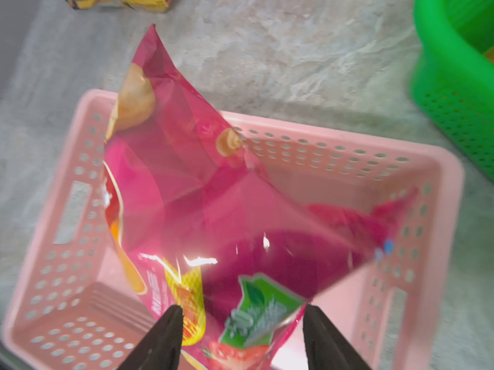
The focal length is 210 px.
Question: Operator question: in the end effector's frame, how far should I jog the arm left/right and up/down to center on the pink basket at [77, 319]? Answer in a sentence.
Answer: Move the gripper 209 millimetres to the left and 158 millimetres down.

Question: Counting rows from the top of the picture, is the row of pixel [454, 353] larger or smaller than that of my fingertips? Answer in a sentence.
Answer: The row number is larger for pixel [454, 353].

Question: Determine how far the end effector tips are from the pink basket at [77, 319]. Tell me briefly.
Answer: Close to 282 millimetres.

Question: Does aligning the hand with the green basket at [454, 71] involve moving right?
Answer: yes

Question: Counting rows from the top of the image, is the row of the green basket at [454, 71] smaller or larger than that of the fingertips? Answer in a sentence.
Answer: The row number is smaller for the green basket at [454, 71].

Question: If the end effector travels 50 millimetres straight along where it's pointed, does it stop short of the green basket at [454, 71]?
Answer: yes

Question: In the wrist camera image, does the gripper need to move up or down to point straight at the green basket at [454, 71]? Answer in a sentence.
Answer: That's a move up.

